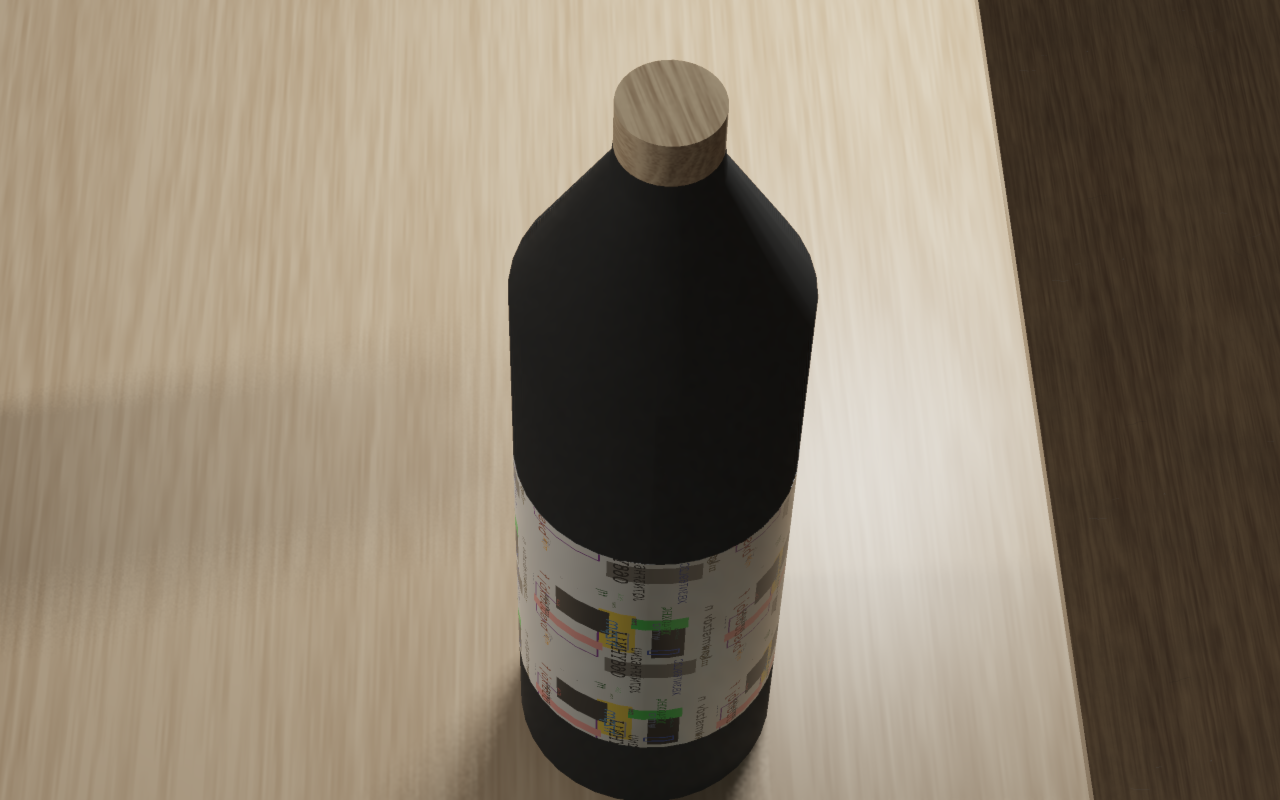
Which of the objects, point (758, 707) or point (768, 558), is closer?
point (768, 558)

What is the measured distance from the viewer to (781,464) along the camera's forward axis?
0.781 m

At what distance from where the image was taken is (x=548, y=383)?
2.425ft

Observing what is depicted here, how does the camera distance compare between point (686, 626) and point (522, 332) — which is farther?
point (686, 626)

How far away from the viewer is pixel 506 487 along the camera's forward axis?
0.991 meters

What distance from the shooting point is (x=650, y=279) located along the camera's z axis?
71.0 centimetres

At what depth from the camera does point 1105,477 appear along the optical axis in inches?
79.17

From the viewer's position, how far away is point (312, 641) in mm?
952

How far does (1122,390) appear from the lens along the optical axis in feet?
6.752

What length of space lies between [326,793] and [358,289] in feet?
0.719

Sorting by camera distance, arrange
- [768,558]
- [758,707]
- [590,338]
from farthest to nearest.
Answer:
[758,707]
[768,558]
[590,338]

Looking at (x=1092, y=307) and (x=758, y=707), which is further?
(x=1092, y=307)

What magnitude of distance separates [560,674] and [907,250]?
0.911 feet

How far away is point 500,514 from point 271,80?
0.236 meters

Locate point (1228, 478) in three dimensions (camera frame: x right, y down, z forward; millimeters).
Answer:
(445, 59, 2013)

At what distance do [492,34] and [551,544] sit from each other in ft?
1.230

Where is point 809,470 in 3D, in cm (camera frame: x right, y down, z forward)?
(6.4, 2.6, 99.8)

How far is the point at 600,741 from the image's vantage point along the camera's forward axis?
2.913 feet

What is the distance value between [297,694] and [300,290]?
7.09 inches

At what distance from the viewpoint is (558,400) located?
741 millimetres

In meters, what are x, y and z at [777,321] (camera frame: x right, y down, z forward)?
(0.038, -0.022, 0.731)

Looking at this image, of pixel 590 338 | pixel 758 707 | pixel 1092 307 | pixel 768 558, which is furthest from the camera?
pixel 1092 307
